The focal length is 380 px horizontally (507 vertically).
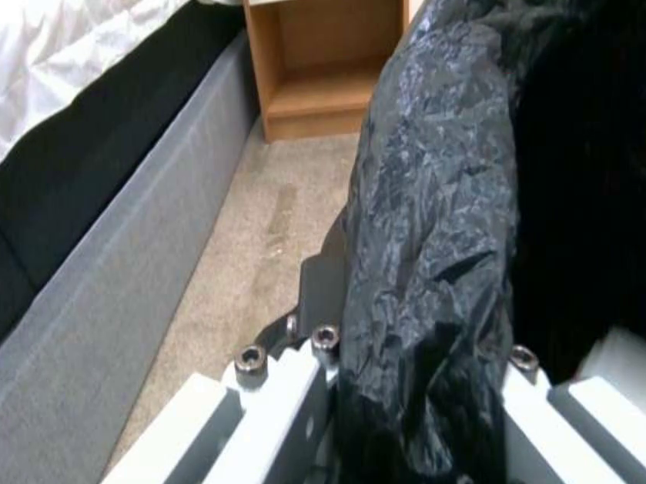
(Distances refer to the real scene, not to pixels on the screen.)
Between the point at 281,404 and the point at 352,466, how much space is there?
0.83 inches

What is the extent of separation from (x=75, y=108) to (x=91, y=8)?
102 millimetres

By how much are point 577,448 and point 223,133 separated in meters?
0.917

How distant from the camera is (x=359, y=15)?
46.67 inches

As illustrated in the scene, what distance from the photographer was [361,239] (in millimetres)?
91

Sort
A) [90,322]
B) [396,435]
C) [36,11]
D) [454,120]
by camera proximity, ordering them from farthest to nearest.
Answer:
[90,322]
[36,11]
[454,120]
[396,435]

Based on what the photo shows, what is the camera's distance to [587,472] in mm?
59

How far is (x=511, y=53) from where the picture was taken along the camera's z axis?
4.35 inches

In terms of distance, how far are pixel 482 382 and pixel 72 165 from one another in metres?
0.566

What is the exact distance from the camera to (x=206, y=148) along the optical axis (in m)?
0.812

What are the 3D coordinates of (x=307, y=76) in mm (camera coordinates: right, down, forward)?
(-49, -392, 1193)

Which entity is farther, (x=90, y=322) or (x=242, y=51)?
(x=242, y=51)

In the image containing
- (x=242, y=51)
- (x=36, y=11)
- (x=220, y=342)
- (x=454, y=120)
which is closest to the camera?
(x=454, y=120)

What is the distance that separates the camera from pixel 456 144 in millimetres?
93

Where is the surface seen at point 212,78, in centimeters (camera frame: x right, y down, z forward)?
(-26.7, -29.6, 90.6)

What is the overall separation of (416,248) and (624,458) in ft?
0.151

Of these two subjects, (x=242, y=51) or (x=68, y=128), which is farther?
(x=242, y=51)

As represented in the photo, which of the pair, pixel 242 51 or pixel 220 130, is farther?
pixel 242 51

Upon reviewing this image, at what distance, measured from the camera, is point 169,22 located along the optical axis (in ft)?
2.434

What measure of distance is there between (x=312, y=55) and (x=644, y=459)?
4.239 ft

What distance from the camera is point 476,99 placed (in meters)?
0.098

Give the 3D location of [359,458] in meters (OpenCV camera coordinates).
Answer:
(0.008, 0.034, 0.079)

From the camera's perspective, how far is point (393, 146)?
0.096 m
